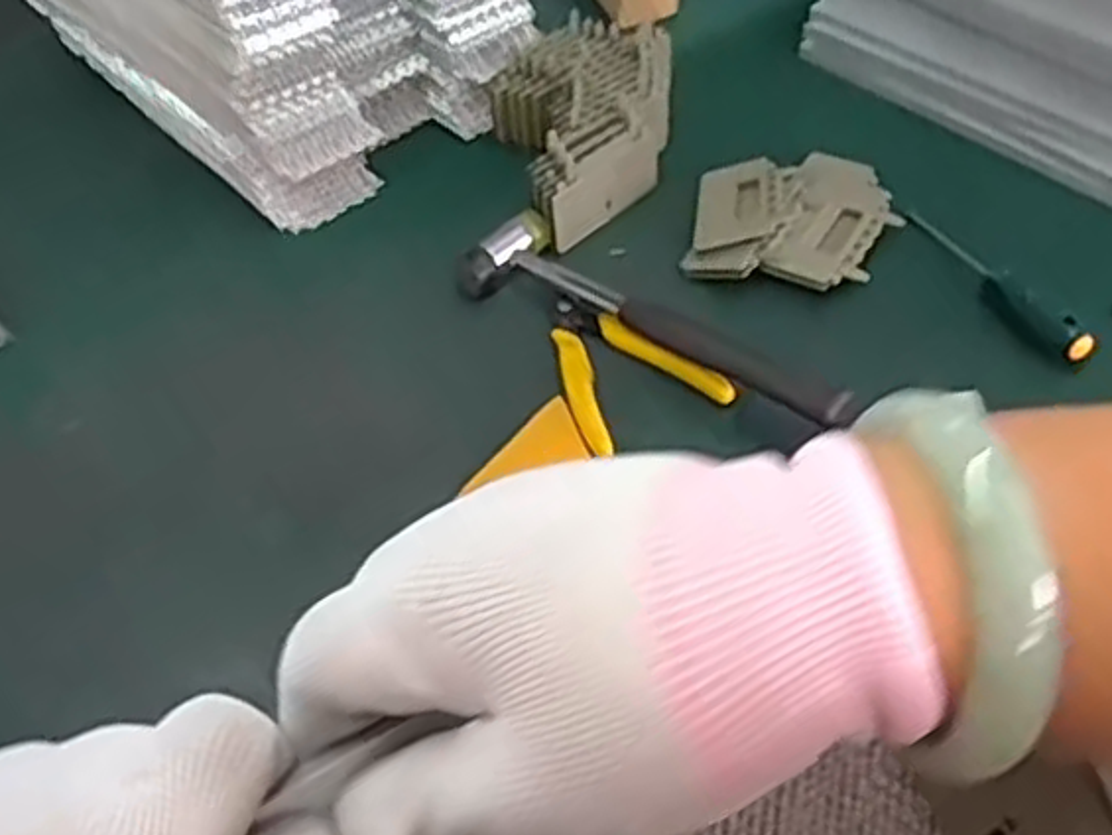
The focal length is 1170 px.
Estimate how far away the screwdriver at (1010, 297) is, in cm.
61.4
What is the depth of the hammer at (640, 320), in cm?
60.0
